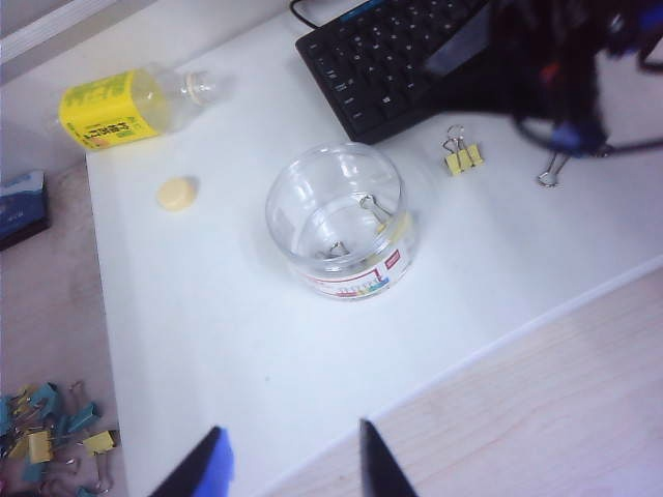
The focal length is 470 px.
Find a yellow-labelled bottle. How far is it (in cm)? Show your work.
Position in the image: (125, 104)
Edges: (60, 124), (229, 82)
Size in the image = sqrt((229 - 60)**2 + (124 - 82)**2) = 174 px
Actual size ~ 17.6 cm
Depth = focal length * actual size / size in the image = 470 * 17.6 / 174 = 47.5 cm
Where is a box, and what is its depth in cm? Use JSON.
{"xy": [341, 217], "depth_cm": 39.2}
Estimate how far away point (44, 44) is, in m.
0.493
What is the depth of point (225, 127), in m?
0.485
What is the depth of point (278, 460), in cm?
31.6
